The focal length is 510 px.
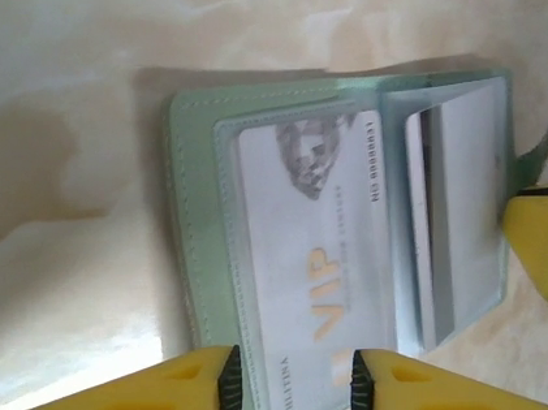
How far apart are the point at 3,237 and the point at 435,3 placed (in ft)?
0.512

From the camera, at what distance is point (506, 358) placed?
0.828ft

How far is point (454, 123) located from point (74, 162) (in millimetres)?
124

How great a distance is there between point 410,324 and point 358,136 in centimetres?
7.1

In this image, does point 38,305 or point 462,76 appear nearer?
point 38,305

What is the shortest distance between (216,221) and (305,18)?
0.208 ft

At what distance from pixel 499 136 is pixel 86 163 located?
0.161 meters

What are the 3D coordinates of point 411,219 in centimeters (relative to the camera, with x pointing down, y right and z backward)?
(0.5, 4.5, -16.6)

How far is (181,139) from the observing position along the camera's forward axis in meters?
0.123

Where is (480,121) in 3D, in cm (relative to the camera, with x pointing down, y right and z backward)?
(-3.1, 7.8, -18.8)

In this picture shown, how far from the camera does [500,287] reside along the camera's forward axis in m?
0.220

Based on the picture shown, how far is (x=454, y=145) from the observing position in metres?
0.175

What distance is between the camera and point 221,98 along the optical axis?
0.415 ft

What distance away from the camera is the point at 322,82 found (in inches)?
5.85

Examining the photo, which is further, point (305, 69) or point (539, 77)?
point (539, 77)

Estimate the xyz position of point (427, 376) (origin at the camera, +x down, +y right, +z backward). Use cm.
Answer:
(2.6, 2.3, -7.7)

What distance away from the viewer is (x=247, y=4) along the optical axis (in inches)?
5.17

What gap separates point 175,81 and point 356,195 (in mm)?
64

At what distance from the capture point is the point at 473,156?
0.609ft

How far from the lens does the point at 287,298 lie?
5.57 inches

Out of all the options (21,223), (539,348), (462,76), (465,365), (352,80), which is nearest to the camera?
(21,223)

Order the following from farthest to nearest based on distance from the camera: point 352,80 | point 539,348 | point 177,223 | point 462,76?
point 539,348, point 462,76, point 352,80, point 177,223

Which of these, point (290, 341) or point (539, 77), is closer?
point (290, 341)
